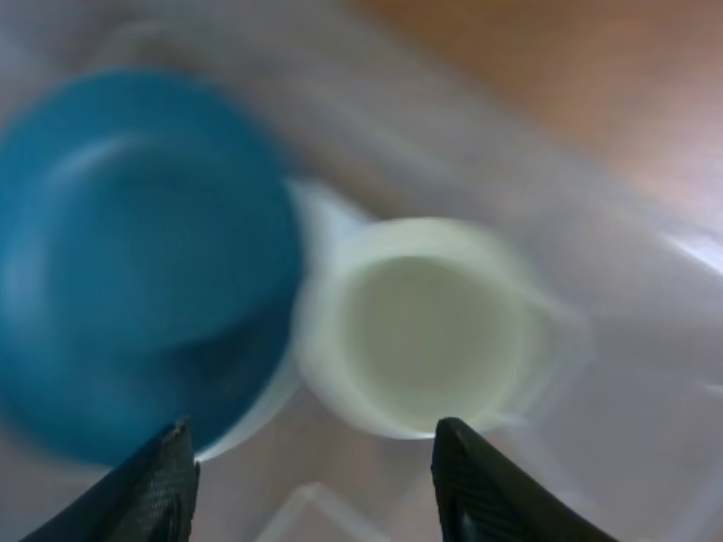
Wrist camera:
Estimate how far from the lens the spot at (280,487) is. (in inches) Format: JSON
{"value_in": 11.5}
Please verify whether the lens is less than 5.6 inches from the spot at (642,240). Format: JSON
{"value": false}
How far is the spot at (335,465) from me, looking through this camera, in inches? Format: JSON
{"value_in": 11.5}
